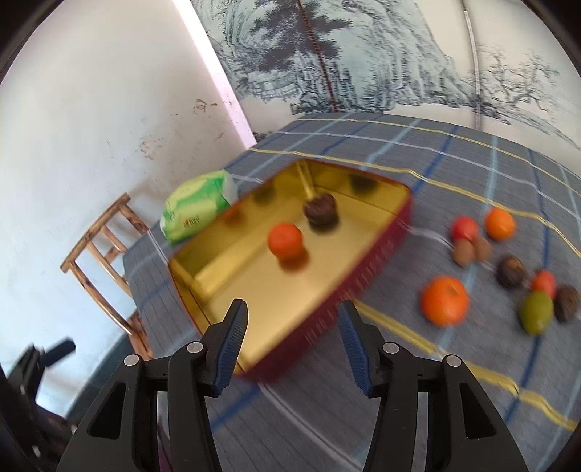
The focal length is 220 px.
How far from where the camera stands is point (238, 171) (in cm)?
47.4

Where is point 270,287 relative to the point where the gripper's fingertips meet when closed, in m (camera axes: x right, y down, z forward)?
(-0.023, 0.008, 0.106)

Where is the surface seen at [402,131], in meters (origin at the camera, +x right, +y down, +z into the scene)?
(0.248, -0.256, 0.406)

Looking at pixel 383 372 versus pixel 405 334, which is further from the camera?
pixel 405 334

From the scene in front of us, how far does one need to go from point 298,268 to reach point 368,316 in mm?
93

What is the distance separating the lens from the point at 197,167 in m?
0.97

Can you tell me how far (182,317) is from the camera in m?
0.24

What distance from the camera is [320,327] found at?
0.552 ft

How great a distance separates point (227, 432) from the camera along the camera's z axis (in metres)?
0.14

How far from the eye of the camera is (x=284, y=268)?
248mm

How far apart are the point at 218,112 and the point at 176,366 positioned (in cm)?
116.7

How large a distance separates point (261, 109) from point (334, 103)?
1.198 ft

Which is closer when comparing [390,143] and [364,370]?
[364,370]

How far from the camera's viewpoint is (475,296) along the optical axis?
152 millimetres

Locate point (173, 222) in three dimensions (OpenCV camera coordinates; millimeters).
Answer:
(-192, -39, 328)

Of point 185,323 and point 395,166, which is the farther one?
point 395,166

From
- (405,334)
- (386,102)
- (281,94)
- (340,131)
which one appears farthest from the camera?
(281,94)

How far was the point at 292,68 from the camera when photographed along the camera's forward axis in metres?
0.63

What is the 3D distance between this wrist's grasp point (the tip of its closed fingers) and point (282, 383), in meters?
0.09

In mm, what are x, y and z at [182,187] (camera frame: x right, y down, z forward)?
(-181, -99, 334)

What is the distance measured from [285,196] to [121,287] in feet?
2.53

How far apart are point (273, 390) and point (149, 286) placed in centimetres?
25.1

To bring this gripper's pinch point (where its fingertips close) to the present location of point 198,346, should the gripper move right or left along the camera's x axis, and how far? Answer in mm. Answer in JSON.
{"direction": "left", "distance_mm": 37}

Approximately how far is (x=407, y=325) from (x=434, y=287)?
40mm

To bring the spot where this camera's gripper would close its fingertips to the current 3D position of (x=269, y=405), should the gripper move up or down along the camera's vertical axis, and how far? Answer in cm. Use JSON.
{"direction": "down", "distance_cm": 9.6}

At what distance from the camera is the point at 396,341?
15.7 cm

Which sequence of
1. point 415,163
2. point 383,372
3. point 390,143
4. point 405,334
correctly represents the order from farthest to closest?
point 390,143
point 415,163
point 405,334
point 383,372
